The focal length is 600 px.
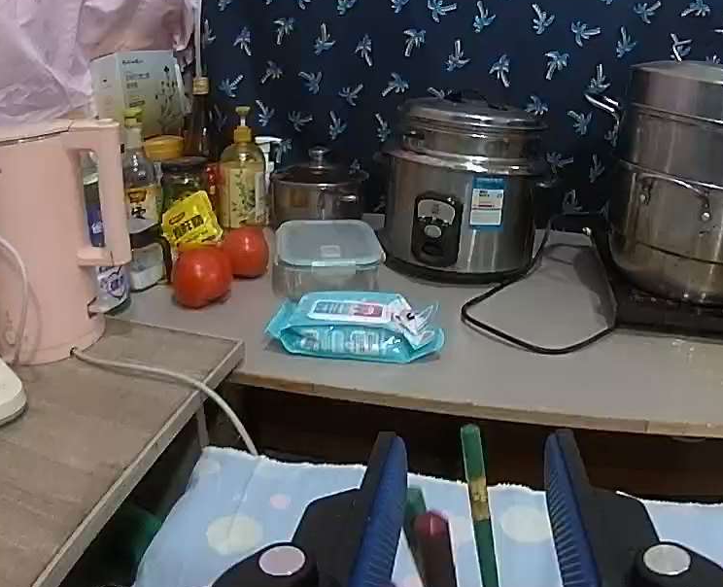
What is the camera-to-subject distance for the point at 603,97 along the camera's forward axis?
990 mm

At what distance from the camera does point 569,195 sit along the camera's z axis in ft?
3.636

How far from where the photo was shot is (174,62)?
1.148 metres

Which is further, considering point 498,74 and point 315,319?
point 498,74

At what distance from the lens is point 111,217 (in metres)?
0.588

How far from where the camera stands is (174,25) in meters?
1.100

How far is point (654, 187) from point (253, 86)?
2.710 feet

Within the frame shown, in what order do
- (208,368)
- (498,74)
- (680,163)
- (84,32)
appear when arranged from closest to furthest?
(208,368)
(680,163)
(84,32)
(498,74)

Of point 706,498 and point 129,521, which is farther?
point 706,498

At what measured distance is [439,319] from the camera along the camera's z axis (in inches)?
30.84

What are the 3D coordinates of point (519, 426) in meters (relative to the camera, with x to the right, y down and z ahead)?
(0.174, 0.150, 0.643)

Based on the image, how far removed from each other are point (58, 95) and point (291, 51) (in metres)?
0.485

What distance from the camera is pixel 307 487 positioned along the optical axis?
508 mm

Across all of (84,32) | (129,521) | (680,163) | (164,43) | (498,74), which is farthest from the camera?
(164,43)

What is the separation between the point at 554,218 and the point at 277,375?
726 mm

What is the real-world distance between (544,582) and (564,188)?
2.827ft

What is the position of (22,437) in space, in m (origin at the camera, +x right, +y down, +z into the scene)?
(-0.318, 0.129, 0.478)

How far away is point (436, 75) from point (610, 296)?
1.720ft

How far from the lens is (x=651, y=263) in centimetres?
76.1

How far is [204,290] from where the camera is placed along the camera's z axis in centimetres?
79.6

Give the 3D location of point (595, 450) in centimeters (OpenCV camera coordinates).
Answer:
(27.8, 19.3, 66.8)

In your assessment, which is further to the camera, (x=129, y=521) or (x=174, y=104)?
(x=174, y=104)

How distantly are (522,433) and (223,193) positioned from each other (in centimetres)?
65.4
